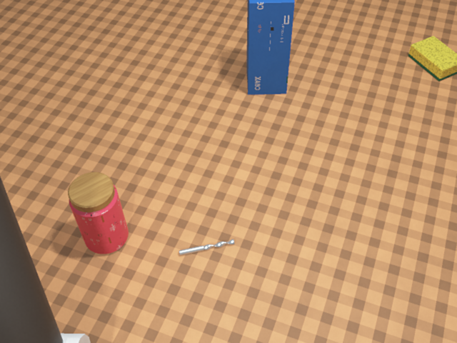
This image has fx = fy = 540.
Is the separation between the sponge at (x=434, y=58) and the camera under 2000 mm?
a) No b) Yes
b
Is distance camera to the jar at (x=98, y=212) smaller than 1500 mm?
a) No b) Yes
b
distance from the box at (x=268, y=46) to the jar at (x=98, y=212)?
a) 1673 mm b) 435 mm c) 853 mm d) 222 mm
b
